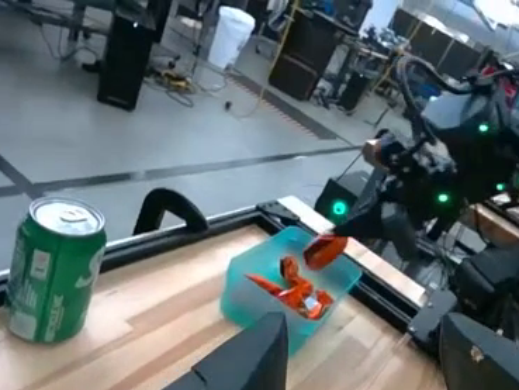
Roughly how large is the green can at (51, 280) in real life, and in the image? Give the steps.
True size ≈ 12.6 cm
Endpoints: (38, 341), (69, 199)
Size in pixels = √((69 − 38)² + (341 − 199)²) = 145 px
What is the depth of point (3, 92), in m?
2.614
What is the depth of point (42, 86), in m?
2.897
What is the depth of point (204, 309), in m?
0.541
